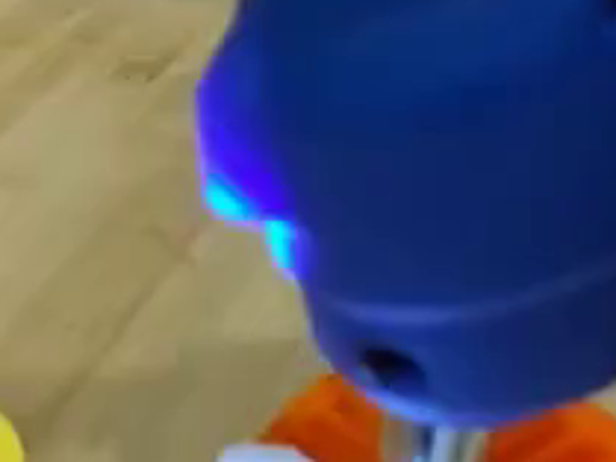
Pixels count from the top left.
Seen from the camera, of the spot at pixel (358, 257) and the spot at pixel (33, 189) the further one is the spot at pixel (33, 189).
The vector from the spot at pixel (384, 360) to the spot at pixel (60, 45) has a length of 63 centimeters.
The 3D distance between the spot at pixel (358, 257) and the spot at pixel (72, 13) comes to 69 centimeters.
